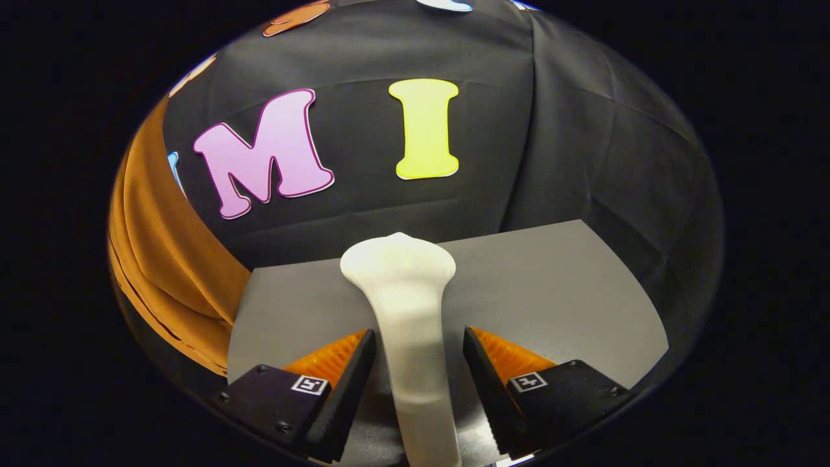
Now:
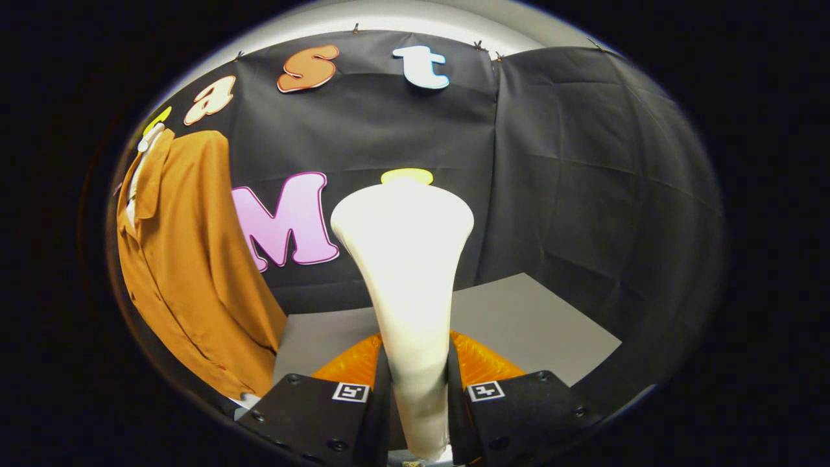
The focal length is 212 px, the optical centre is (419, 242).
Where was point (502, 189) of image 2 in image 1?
[544, 116]
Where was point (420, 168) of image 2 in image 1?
[441, 80]
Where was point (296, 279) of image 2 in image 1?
[286, 216]
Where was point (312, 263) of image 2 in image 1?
[303, 194]
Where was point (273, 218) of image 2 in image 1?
[252, 148]
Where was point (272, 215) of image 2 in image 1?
[251, 145]
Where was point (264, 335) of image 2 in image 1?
[208, 304]
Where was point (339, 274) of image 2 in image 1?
[338, 206]
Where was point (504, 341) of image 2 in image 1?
[557, 340]
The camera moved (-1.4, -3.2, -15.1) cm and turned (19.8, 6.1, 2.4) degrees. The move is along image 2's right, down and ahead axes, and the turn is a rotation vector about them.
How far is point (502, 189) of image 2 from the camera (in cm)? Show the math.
Match in image 1: (544, 116)
Lens distortion: too large to triangulate
Depth ≈ 76.2 cm
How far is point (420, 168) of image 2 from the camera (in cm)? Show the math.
Match in image 1: (441, 80)
Lens distortion: too large to triangulate
Depth ≈ 66.5 cm
